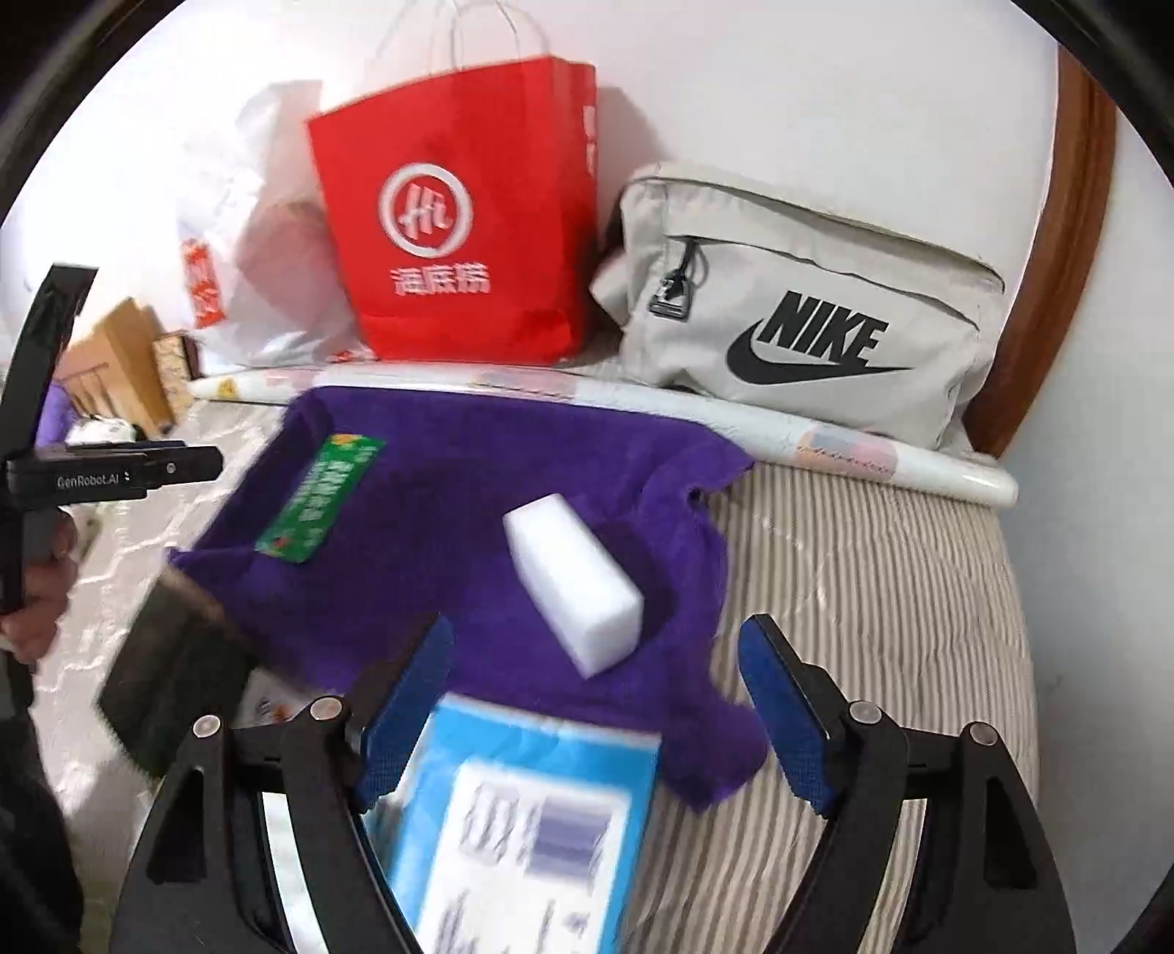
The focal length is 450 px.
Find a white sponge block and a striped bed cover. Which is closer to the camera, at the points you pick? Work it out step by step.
White sponge block: at (577, 580), depth ≈ 20.2 cm
Striped bed cover: at (866, 588), depth ≈ 25.6 cm
Comparison: 20.2 < 25.6
Answer: white sponge block
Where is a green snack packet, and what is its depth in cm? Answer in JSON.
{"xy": [320, 500], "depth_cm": 29.5}
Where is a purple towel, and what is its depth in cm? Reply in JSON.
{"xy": [470, 470], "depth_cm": 31.5}
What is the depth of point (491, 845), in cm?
12.4
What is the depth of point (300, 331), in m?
0.366
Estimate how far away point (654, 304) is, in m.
0.311
